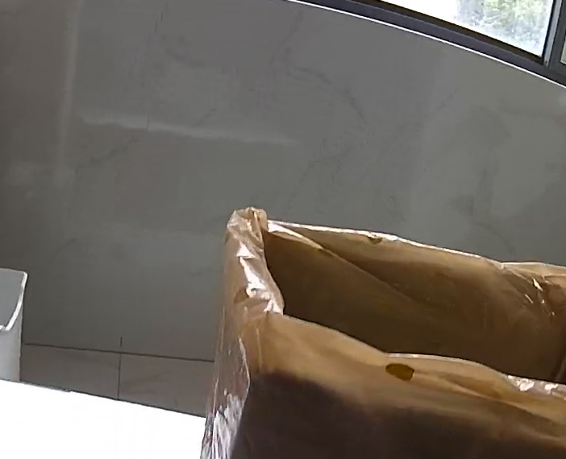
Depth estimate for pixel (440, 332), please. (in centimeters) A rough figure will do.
40
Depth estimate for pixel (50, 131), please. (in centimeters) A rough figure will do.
136
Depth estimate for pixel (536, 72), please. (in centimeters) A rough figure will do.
169
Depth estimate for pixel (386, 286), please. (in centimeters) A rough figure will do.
40
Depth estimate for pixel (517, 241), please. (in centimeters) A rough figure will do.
173
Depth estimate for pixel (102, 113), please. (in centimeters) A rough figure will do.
138
